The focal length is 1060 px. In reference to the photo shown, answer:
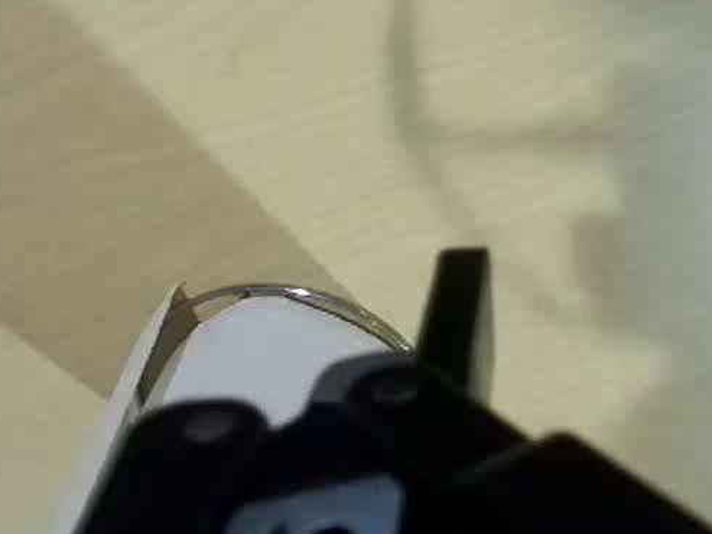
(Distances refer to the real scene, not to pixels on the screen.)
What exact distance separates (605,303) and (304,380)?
0.476 feet

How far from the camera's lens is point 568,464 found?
9.5 centimetres

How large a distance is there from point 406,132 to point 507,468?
38.2 cm

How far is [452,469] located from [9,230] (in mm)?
476

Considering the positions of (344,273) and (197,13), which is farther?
(344,273)

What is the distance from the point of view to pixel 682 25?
0.413m

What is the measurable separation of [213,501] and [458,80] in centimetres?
36.6

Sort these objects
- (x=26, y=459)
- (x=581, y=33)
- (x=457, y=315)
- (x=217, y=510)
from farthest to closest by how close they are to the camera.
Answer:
1. (x=26, y=459)
2. (x=581, y=33)
3. (x=457, y=315)
4. (x=217, y=510)

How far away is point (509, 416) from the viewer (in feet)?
1.835

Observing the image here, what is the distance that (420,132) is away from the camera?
469 mm

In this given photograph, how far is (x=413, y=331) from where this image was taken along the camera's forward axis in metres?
0.537

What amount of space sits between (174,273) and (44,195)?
6.8 cm

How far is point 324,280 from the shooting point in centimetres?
52.9

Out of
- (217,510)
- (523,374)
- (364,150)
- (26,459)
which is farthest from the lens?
(26,459)

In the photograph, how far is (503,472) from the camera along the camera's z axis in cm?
9.5

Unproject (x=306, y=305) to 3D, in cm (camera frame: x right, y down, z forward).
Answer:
(-2.2, 1.8, 53.1)

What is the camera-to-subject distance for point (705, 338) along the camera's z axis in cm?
50.5

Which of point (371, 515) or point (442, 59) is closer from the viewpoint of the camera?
point (371, 515)

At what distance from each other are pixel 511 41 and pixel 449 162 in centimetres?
6.7

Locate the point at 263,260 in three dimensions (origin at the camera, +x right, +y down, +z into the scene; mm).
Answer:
(-42, -4, 529)

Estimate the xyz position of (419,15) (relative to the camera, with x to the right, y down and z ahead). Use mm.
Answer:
(26, -104, 436)

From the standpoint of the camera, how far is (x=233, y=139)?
492mm

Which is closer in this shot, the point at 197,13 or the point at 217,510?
the point at 217,510
